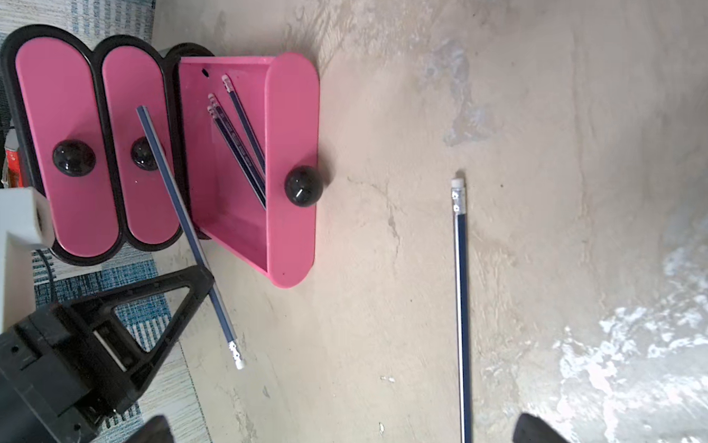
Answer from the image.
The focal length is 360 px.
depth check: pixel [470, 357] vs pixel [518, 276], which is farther pixel [470, 357]
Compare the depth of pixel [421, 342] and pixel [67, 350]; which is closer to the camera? pixel [67, 350]
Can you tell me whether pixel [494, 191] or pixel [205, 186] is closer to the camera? pixel [494, 191]
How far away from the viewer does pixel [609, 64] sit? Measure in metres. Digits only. 0.154
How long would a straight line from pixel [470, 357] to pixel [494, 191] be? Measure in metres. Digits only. 0.099
